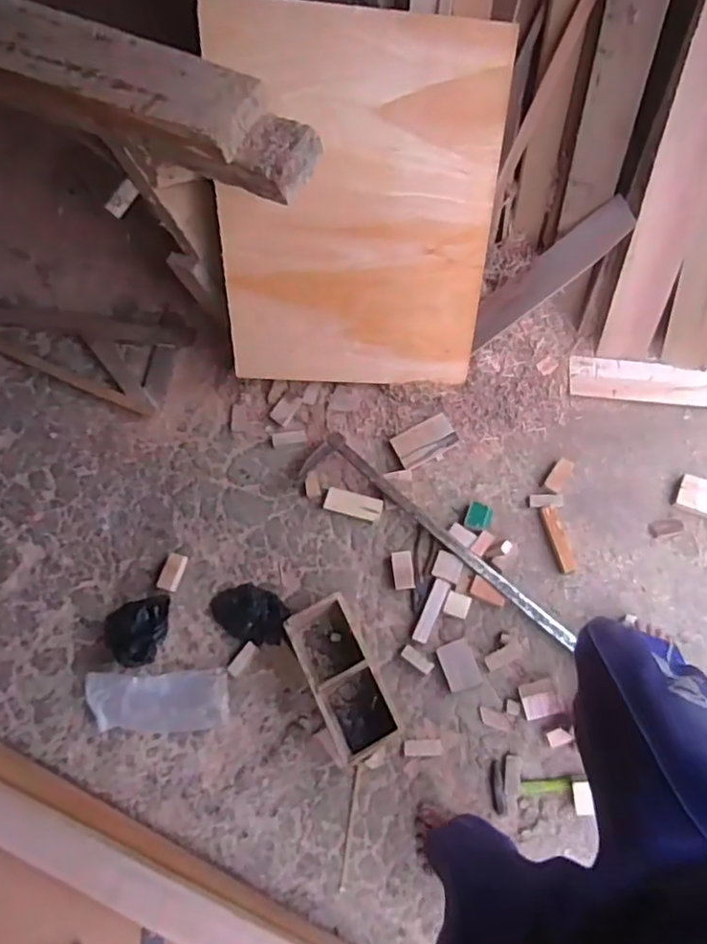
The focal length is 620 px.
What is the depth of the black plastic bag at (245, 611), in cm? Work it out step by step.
Edge pixels: (209, 614), (290, 614)
Physical size ~ 17.1 cm
Size in the image = 290 - 209 = 81 px
Distance = focal length * physical size / size in the image = 620 * 17.1 / 81 = 130.9 cm
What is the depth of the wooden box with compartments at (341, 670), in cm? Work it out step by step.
Edge pixels: (308, 606), (375, 754)
Physical size ~ 32.7 cm
Size in the image = sqrt((375 - 308)**2 + (754 - 606)**2) = 162 px
Distance = focal length * physical size / size in the image = 620 * 32.7 / 162 = 125.1 cm
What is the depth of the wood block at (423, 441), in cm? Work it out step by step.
Edge pixels: (395, 457), (452, 425)
Physical size ~ 15.1 cm
Size in the image = sqrt((452 - 395)**2 + (457 - 425)**2) = 65 px
Distance = focal length * physical size / size in the image = 620 * 15.1 / 65 = 144.0 cm
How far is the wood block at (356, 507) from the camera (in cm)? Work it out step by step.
Edge pixels: (323, 497), (382, 513)
Physical size ~ 13.7 cm
Size in the image = sqrt((382 - 323)**2 + (513 - 497)**2) = 61 px
Distance = focal length * physical size / size in the image = 620 * 13.7 / 61 = 139.2 cm
